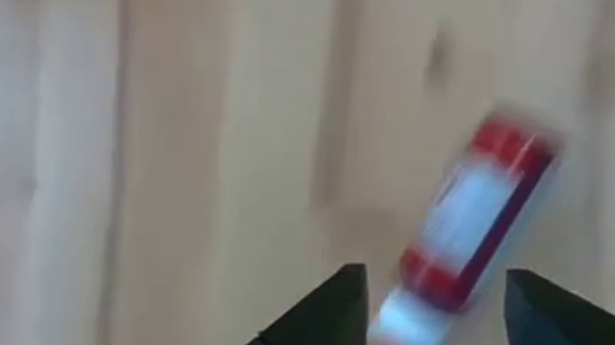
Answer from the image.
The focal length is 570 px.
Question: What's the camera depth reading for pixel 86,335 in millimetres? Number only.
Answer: 272

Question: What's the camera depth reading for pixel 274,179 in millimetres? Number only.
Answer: 253

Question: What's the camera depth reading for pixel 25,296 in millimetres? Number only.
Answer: 279

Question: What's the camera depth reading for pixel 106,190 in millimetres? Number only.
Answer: 271

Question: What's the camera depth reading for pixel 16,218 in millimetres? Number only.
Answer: 281

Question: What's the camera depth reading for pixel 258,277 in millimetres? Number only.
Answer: 254

